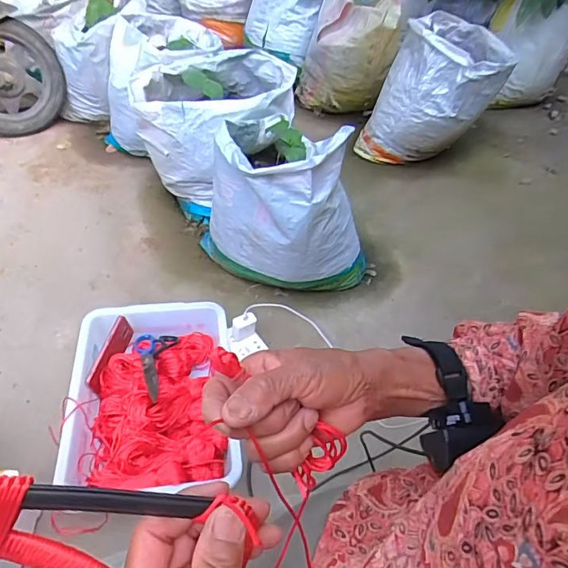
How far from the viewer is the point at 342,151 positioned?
0.980 meters

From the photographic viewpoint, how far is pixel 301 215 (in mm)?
961

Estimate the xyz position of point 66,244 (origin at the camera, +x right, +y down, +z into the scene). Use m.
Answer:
(-0.621, -0.114, 1.268)

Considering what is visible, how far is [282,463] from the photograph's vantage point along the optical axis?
0.304 metres

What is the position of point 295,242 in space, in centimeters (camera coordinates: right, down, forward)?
(2.6, -9.4, 101.2)

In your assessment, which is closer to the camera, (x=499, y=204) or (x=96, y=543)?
(x=96, y=543)

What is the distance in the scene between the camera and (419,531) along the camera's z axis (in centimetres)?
32.1

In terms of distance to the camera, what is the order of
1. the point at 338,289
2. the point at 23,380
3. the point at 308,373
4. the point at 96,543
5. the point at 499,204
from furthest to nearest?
1. the point at 499,204
2. the point at 338,289
3. the point at 23,380
4. the point at 96,543
5. the point at 308,373

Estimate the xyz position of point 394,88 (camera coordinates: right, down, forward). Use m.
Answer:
(0.396, -0.698, 1.595)

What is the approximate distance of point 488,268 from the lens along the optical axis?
1377 millimetres

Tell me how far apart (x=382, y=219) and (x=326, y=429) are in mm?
1220

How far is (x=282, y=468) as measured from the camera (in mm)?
306

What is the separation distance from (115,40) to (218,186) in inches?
32.68

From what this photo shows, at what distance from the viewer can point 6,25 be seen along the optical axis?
59.53 inches

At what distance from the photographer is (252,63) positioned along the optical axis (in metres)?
1.325

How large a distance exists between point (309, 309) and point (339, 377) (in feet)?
2.733

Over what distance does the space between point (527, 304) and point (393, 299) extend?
1.585 feet

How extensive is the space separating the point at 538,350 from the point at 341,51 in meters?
1.694

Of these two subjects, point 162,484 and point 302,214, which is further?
point 302,214

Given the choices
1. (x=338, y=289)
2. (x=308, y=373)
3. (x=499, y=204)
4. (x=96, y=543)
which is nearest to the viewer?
(x=308, y=373)

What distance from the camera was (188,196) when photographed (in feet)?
4.497

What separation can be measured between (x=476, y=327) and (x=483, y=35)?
154.0 cm

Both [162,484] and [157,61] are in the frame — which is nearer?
[162,484]
